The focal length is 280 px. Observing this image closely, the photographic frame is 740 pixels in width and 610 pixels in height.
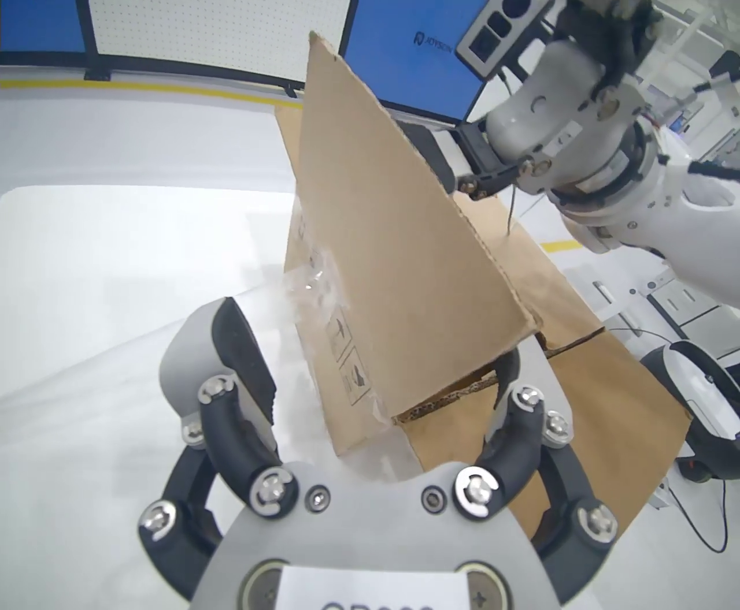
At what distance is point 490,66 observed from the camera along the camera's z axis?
0.184m

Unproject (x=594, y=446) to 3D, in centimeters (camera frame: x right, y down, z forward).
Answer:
(16.6, 10.9, 20.1)

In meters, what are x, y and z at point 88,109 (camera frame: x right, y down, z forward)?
(-1.478, -1.002, 1.268)

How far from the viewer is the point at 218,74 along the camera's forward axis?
169.9cm

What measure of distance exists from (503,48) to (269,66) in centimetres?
229.6

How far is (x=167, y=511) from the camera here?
0.207ft

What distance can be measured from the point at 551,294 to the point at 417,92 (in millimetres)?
2698

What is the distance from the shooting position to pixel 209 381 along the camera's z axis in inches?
3.02

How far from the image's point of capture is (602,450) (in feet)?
0.659

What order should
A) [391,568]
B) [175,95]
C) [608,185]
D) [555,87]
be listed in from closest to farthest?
[391,568] → [555,87] → [608,185] → [175,95]

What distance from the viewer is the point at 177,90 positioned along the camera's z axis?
158.5cm

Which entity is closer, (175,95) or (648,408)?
(648,408)

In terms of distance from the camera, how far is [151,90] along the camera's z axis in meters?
1.509

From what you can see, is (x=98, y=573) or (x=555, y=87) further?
(x=98, y=573)

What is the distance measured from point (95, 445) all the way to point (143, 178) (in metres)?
1.383

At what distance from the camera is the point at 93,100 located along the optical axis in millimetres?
1318

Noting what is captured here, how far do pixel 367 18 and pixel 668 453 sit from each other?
2584mm

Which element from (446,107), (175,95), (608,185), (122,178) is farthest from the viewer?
(446,107)

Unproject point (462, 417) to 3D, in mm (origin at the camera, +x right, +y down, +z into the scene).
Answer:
(59, 77, 187)

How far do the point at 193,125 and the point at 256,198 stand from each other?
1.519 m

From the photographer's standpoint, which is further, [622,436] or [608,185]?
[622,436]

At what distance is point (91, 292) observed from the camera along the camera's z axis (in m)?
0.293

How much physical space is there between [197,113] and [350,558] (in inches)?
84.26
